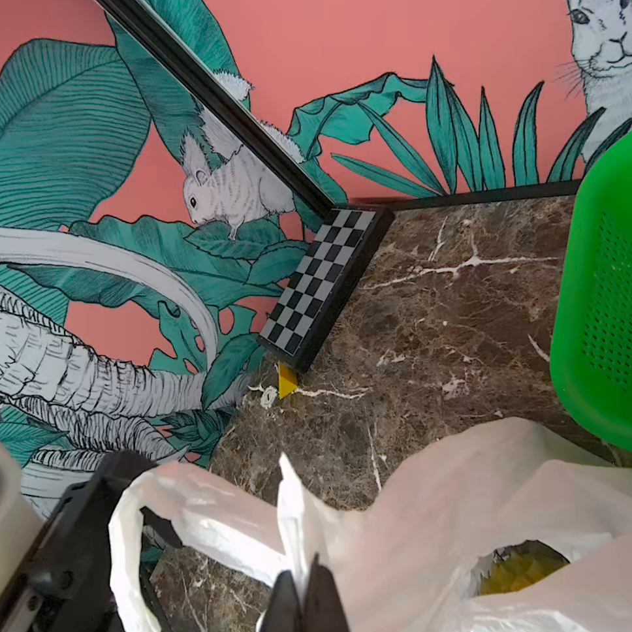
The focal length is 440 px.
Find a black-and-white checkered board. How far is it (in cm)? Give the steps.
Pixel: (348, 237)
Opposite edges: (281, 353), (363, 210)
Apparent span = sqrt((363 - 281)^2 + (353 - 210)^2) = 165 px
Real span: about 26.1 cm
Distance = focal length * real span / apparent span = 440 * 26.1 / 165 = 69.6 cm
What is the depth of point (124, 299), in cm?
71.2
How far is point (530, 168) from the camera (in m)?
0.557
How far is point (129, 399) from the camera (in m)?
0.739
